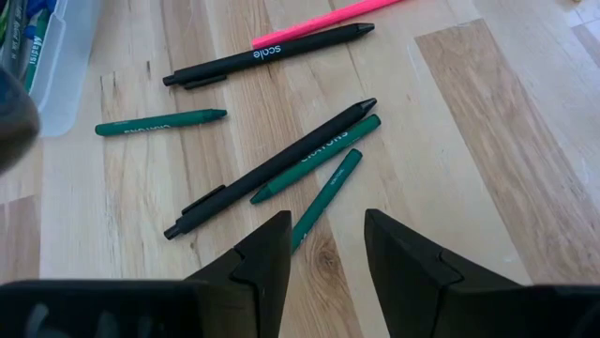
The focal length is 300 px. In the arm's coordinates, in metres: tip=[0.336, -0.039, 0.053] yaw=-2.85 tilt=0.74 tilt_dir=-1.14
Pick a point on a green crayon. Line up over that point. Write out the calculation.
Green crayon: at (323, 199)
Spot straight below the gripper: (335, 248)
Offset right in the picture ≈ -0.006 m
Offset up in the picture ≈ 0.026 m
Picture right, in the arm's axes = (cos(yaw), sin(yaw)) = (cos(-2.85), sin(-2.85)) = (-0.958, -0.287)
Picture up, in the arm's axes = (-sin(yaw), cos(yaw)) = (0.287, -0.958)
Move = offset right × picture right + offset up × picture up = -0.006 × (-0.958, -0.287) + 0.026 × (0.287, -0.958) = (0.013, -0.023) m
Target = tip + move = (0.336, -0.039) + (0.013, -0.023) = (0.349, -0.062) m
Distance to move = √(0.013² + (-0.023)²) = 0.026 m
Lined up before moving (within 0.02 m)? 0.026 ≥ 0.02, so no
